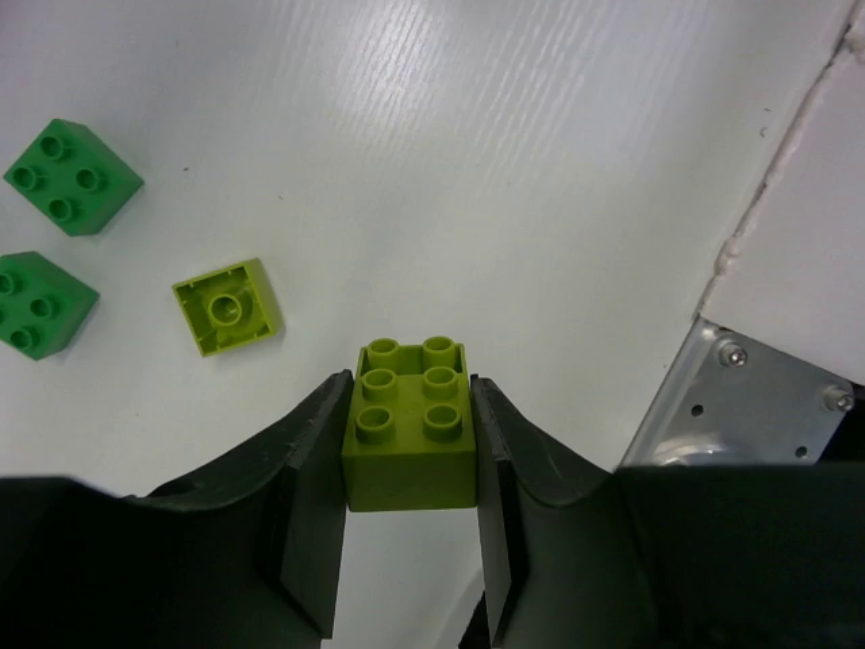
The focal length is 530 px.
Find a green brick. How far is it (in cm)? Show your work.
Position in the image: (73, 179)
Endpoints: (42, 213), (103, 145)
Span in the image = √((103 - 42)² + (213 - 145)²) = 91 px
Real span ≈ 3.5 cm
Depth = focal length · real span / span in the image = 530 · 3.5 / 91 = 20.4 cm
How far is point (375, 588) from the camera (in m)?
0.271
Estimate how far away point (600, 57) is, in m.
0.218
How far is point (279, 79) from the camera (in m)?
0.213
